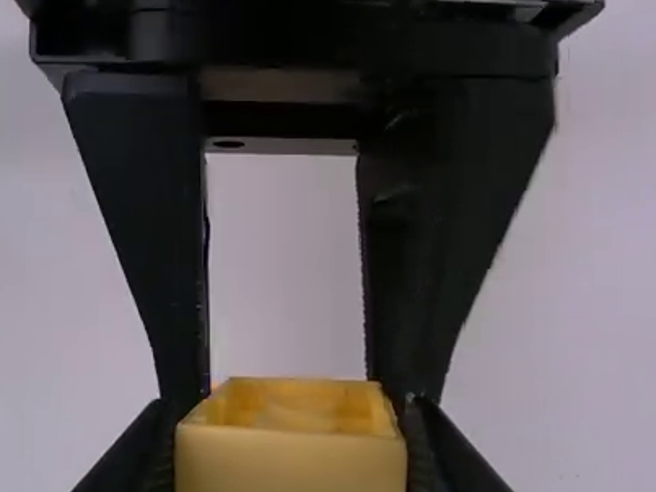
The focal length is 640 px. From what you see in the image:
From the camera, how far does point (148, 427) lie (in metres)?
0.082

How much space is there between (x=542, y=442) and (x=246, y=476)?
0.252 meters

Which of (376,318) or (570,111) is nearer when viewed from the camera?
(376,318)

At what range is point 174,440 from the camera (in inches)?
3.45

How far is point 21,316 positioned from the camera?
1.089 feet

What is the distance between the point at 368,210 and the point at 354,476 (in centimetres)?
7.1

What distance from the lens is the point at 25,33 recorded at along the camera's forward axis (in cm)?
40.2

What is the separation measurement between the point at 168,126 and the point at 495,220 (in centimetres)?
5.5

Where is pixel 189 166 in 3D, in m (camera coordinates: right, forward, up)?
(-0.021, 0.097, 0.012)

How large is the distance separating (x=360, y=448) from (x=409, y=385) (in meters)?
0.029

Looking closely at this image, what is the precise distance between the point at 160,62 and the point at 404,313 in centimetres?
5.9

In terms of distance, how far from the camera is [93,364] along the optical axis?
0.322 m

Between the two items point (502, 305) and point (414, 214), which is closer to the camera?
point (414, 214)

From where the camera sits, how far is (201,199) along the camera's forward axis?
0.100 meters

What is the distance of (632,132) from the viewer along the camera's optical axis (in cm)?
36.8

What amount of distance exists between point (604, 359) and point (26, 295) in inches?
11.70

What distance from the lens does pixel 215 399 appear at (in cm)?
10.8

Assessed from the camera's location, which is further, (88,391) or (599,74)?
(599,74)

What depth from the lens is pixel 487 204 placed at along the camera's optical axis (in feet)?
0.352

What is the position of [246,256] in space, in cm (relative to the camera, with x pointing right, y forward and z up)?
(-4.4, 34.3, -0.5)

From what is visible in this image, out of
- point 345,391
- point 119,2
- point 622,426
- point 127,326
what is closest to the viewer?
point 119,2

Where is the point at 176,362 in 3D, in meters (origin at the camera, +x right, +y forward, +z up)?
(-0.025, 0.106, -0.019)

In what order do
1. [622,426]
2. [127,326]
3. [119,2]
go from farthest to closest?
[127,326] → [622,426] → [119,2]
